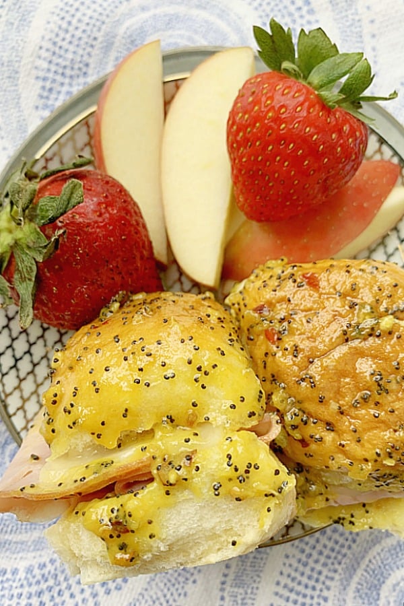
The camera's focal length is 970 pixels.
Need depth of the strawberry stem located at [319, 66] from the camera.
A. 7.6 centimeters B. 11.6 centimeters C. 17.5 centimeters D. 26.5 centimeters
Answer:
D. 26.5 centimeters
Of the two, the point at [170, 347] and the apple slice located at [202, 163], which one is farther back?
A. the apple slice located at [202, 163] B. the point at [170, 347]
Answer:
A. the apple slice located at [202, 163]
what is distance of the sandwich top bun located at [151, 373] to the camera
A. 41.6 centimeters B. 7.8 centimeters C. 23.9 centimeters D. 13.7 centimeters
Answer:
C. 23.9 centimeters
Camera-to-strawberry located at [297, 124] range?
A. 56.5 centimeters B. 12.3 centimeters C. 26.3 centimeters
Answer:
C. 26.3 centimeters
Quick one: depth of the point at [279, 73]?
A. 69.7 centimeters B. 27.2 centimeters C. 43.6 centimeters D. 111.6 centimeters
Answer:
B. 27.2 centimeters
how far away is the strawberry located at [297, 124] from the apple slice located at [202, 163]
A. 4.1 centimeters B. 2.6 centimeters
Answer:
A. 4.1 centimeters
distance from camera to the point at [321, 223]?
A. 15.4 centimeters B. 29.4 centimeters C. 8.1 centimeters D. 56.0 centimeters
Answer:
B. 29.4 centimeters
